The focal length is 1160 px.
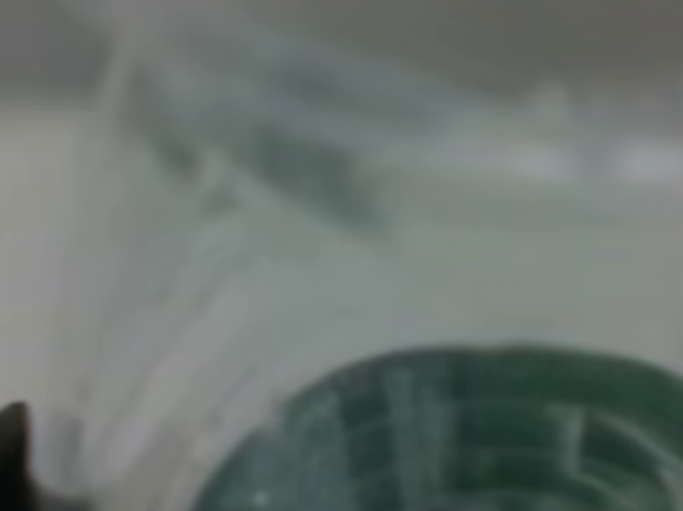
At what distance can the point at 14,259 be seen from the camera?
0.20m

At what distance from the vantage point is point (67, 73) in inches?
9.17

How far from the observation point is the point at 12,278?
0.20m

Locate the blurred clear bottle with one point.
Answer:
(506,318)

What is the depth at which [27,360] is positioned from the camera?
184 millimetres

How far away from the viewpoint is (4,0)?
251 mm

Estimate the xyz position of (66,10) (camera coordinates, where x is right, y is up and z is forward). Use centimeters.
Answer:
(-5.8, 5.2, 24.8)

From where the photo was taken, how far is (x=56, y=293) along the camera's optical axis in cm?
19.3

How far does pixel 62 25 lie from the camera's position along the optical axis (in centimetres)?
24.4

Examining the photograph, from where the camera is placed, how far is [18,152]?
0.712ft
